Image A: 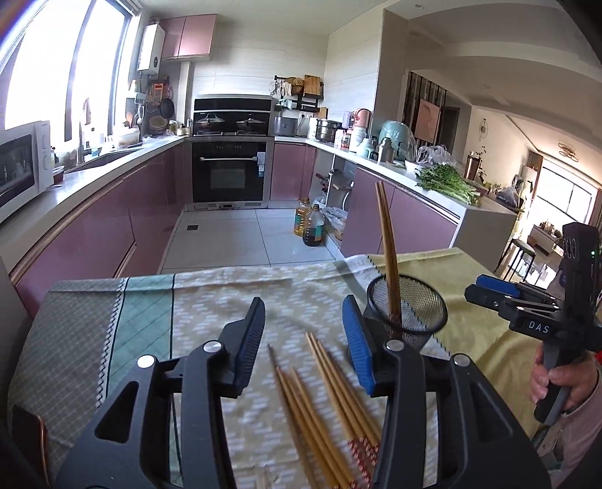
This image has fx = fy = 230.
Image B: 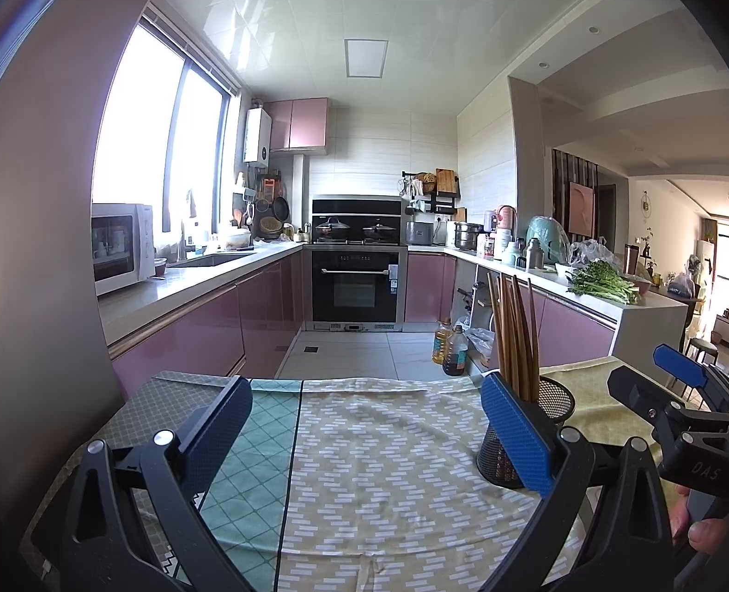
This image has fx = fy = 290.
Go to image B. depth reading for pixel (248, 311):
1.2 m.
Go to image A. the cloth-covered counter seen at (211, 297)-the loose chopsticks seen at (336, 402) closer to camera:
The loose chopsticks.
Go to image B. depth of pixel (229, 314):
1.0 m.
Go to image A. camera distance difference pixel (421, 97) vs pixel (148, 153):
1.8 m.
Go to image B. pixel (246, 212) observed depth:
2.2 m.
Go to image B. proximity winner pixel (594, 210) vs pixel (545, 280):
Pixel (545, 280).
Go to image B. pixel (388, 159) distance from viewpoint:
2.7 m.
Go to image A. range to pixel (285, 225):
2.2 m.
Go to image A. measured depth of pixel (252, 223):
2.1 m.
